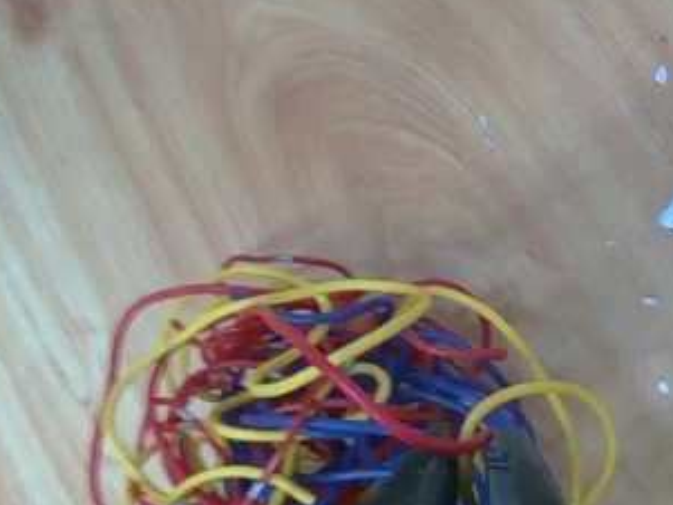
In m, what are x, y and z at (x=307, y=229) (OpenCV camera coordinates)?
(-0.005, -0.005, 0.228)

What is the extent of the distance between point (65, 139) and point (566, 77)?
12.8cm

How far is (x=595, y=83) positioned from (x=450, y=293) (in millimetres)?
55

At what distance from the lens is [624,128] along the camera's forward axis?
19.9 centimetres

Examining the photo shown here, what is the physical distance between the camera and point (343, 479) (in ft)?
0.576

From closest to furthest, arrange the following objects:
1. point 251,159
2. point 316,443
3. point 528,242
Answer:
1. point 316,443
2. point 528,242
3. point 251,159

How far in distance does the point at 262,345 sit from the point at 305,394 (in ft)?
0.059

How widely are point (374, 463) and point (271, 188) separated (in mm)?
81

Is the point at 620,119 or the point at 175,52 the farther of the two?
the point at 175,52

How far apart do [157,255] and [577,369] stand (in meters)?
0.106

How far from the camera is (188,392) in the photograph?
201 millimetres

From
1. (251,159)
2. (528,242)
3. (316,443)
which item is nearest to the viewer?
(316,443)

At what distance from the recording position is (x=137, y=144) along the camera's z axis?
25.0 cm

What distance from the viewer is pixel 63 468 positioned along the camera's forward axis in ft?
0.818

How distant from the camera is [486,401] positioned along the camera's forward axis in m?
0.188

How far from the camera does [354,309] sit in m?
0.194

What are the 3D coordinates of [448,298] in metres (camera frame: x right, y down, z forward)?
(0.024, 0.010, 0.202)

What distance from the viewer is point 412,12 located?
0.731 ft

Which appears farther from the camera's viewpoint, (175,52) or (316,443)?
(175,52)

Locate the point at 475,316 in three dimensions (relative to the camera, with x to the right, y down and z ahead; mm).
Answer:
(31, 14, 207)

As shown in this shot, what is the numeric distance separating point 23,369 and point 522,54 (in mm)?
146

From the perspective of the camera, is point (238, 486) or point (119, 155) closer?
point (238, 486)

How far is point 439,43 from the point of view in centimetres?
21.9
